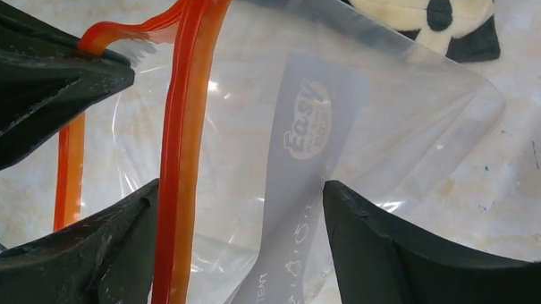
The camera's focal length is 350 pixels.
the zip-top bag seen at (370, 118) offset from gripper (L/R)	11.0 cm to the right
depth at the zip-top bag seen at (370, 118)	32.1 cm
